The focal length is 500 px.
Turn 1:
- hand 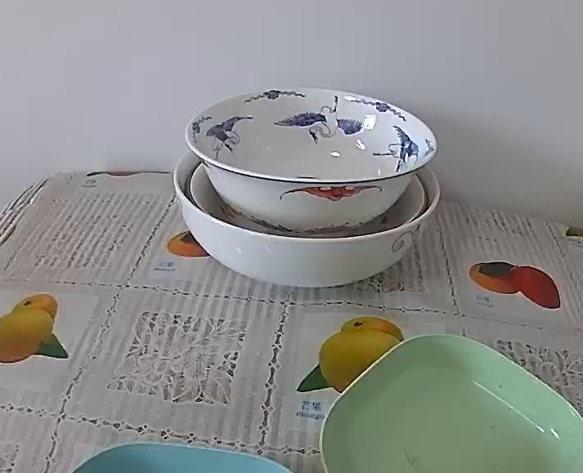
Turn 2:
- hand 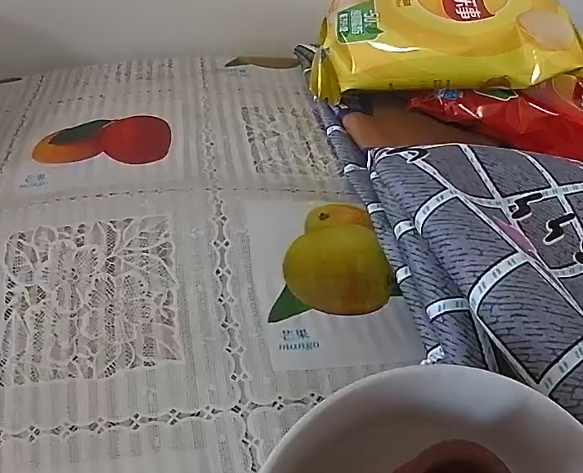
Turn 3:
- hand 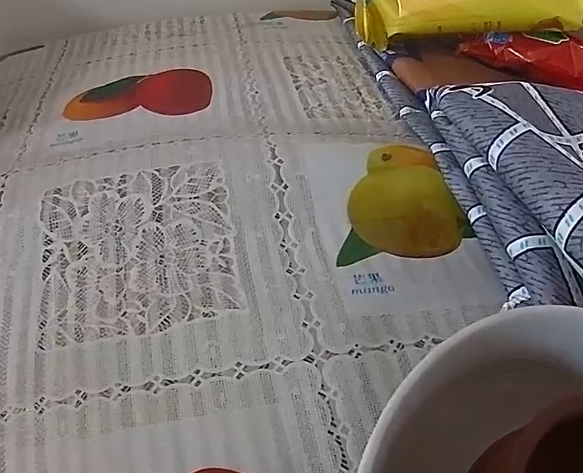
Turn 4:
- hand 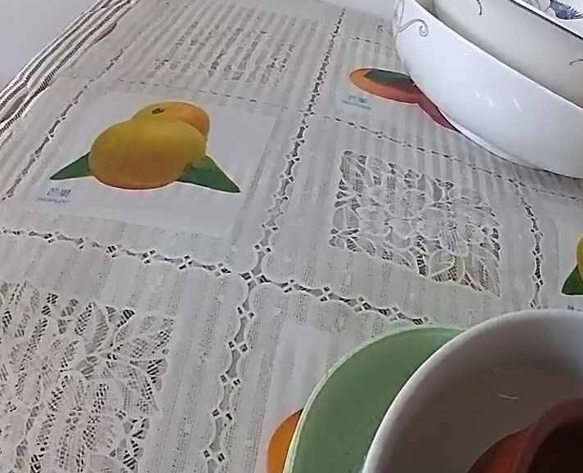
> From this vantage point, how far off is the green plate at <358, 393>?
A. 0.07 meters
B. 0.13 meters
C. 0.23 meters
B. 0.13 meters
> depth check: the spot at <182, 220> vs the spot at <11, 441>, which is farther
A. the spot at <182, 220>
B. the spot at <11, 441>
A. the spot at <182, 220>
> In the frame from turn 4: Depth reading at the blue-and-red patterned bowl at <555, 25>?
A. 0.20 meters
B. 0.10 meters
A. 0.20 meters
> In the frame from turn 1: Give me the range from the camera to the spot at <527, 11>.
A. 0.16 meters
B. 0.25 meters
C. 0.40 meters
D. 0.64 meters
C. 0.40 meters
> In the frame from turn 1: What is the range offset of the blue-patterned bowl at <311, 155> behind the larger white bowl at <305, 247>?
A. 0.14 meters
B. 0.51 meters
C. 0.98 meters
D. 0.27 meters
A. 0.14 meters
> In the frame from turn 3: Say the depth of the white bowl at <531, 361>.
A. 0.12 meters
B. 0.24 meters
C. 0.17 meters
A. 0.12 meters
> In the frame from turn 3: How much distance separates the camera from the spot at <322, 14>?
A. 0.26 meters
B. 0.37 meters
B. 0.37 meters
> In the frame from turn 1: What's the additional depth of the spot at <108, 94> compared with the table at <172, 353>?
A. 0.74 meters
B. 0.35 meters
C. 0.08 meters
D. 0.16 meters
D. 0.16 meters
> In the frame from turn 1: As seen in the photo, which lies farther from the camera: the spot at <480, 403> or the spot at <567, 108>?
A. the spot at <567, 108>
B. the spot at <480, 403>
A. the spot at <567, 108>
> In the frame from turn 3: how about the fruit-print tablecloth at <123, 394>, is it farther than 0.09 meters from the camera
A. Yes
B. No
A. Yes
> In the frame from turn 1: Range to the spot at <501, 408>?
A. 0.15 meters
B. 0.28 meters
B. 0.28 meters
